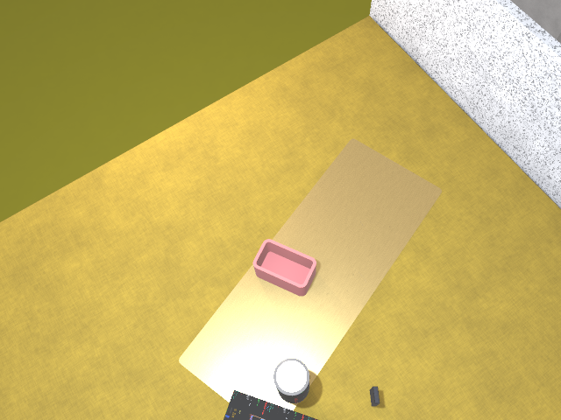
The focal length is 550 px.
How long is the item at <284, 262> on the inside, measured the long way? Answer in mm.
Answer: 91
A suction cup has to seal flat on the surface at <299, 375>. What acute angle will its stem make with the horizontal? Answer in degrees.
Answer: 90
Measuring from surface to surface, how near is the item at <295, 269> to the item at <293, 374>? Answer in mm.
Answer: 131
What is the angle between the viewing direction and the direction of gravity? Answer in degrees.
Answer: 25
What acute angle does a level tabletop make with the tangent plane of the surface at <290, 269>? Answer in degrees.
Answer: 0
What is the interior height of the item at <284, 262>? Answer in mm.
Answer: 50
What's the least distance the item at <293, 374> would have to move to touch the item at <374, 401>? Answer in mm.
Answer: 100
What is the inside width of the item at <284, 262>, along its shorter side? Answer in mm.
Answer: 48
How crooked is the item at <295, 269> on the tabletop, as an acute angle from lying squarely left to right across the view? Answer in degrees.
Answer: 26
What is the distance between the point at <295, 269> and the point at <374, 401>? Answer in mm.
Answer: 267
